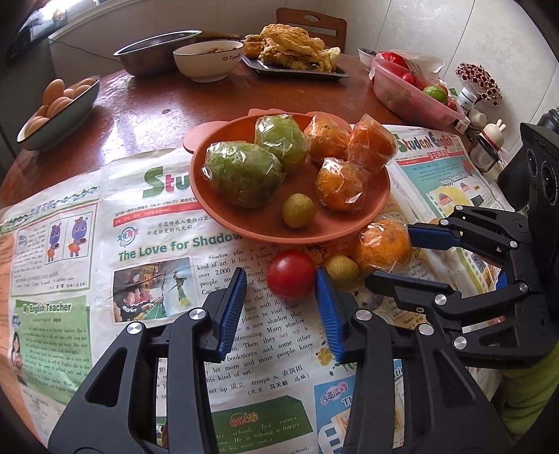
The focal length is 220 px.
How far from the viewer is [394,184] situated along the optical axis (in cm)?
19.3

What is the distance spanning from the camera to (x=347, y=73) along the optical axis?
0.331 metres

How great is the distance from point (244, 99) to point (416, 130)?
0.251m

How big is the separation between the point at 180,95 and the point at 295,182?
0.225 m

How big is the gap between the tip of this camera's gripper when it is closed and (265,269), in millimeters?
11

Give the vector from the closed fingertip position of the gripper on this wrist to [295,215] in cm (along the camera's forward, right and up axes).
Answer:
(0.3, 1.1, 3.9)

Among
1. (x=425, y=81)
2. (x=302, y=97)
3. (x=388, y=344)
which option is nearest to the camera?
(x=388, y=344)

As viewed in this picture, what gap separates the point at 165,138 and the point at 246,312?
18.6 cm

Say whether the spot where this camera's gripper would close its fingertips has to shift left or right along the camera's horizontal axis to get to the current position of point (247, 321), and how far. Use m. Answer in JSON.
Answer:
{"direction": "left", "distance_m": 0.018}

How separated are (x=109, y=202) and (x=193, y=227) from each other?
0.273 ft

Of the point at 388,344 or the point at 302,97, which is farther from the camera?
the point at 302,97

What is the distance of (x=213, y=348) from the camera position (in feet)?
0.208

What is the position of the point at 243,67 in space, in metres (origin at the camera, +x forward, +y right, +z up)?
(0.320, -0.066, 0.288)

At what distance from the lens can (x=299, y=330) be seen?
0.113 metres

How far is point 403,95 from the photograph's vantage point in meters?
0.252

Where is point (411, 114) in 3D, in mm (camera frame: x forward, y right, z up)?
(271, 216, 179)

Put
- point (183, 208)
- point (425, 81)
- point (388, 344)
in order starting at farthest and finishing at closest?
point (425, 81) > point (183, 208) > point (388, 344)

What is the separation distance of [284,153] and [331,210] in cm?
5.3

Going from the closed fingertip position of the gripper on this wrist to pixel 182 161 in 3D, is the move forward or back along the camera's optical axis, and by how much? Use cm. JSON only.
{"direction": "forward", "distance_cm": 3.3}

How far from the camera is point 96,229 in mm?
123

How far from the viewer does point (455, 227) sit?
0.118m

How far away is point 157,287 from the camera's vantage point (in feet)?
0.369

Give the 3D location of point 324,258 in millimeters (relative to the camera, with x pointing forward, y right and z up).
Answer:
(140, 30, -23)

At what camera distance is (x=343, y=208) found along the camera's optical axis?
146 millimetres

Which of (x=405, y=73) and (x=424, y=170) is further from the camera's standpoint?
(x=405, y=73)

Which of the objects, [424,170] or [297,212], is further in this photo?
[424,170]

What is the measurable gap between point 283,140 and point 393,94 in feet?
0.878
